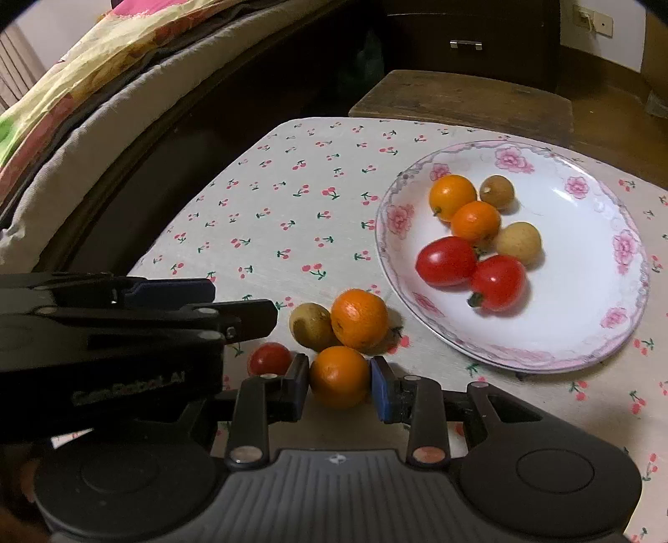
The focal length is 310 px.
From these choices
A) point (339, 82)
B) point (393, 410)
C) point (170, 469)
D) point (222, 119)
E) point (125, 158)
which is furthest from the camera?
point (339, 82)

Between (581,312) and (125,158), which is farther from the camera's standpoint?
(125,158)

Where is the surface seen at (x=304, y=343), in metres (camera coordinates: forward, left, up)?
(0.179, 0.020, -0.031)

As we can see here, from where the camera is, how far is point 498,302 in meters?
0.15

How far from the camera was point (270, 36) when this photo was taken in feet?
1.35

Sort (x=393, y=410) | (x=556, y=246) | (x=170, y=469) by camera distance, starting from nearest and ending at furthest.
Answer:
(x=170, y=469) < (x=393, y=410) < (x=556, y=246)

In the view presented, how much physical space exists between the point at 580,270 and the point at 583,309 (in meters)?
0.03

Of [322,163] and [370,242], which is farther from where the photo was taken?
[322,163]

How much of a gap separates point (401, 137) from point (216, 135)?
0.27 m

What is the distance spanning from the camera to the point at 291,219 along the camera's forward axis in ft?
0.86

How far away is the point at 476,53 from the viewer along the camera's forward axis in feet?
2.05

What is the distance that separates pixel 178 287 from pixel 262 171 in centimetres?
21.0

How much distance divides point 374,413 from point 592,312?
5.71 inches

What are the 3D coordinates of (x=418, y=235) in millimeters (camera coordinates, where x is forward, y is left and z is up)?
(205, -54, 37)

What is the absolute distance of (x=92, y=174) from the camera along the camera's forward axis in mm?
247

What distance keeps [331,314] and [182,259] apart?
173 mm

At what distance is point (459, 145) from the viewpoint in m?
0.21

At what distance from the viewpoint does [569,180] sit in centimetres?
18.0

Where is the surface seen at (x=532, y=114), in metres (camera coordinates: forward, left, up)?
(0.269, -0.229, 0.207)

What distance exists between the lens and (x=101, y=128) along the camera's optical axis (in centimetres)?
23.3

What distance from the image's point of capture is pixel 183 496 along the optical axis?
0.04 m

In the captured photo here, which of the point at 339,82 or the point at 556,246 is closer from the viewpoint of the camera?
the point at 556,246

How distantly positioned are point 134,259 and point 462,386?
365 mm
